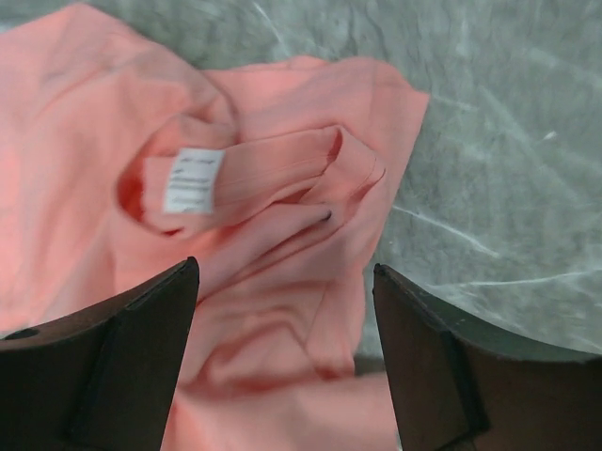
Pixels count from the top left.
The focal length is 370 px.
The spot at <533, 17> or the spot at <287, 393>: which one is nearer the camera? -> The spot at <287, 393>
Pick the nearer of the spot at <464, 235> and the spot at <216, 270>. -> The spot at <216, 270>
How far away from the viewer does the spot at <549, 262> sit? (in cm) -> 22.9 cm
distance from camera to the spot at <26, 137>? (in cm) -> 21.4 cm
